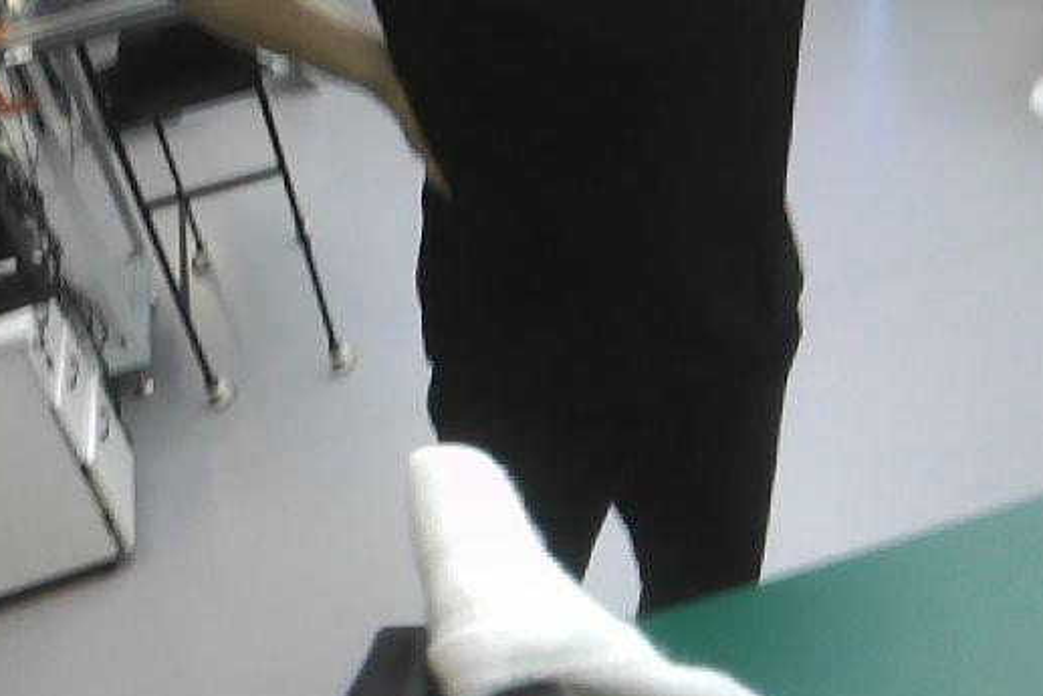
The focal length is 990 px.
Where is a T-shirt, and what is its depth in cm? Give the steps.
Pixel: (610, 251)
Edge pixels: (424, 200), (783, 200)
Size in pixels = 783 - 424 = 359 px
Real size: about 29.2 cm
Distance from the camera = focal length * real size / size in pixels = 990 * 29.2 / 359 = 80.5 cm
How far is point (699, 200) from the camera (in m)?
0.767
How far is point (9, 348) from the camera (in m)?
2.043
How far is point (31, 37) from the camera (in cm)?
216.8
